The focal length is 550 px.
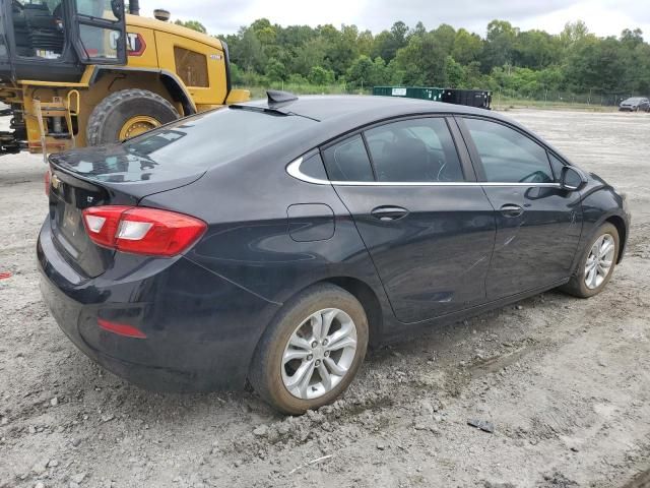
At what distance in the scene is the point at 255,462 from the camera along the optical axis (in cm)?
251

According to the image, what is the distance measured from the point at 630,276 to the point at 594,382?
7.59 feet

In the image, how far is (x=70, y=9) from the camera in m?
7.39

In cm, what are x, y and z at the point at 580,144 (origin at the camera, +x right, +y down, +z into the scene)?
(841, -326, 1811)

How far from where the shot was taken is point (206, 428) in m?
2.73

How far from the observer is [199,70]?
9.41 m

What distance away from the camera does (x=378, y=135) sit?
3.08m

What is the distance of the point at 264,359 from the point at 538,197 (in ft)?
7.51

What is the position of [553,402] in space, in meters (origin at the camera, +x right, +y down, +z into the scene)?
(1.28, 0.89, 3.09)

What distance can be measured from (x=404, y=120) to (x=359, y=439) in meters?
1.80

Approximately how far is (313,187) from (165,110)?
6.00 meters

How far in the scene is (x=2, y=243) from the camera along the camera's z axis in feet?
17.3

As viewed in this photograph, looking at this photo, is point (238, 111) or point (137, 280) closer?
point (137, 280)

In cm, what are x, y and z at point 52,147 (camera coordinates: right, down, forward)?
(-376, -132, 759)

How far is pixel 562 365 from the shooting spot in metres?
3.50

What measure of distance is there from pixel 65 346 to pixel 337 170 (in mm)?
2030

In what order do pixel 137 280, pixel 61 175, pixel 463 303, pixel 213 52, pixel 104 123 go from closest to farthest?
pixel 137 280, pixel 61 175, pixel 463 303, pixel 104 123, pixel 213 52

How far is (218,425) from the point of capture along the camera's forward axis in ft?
9.05

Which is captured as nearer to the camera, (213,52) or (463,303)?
(463,303)

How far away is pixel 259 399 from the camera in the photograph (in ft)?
9.82

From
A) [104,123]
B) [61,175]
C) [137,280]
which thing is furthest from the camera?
[104,123]

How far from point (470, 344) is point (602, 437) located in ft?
3.52

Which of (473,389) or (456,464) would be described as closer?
(456,464)
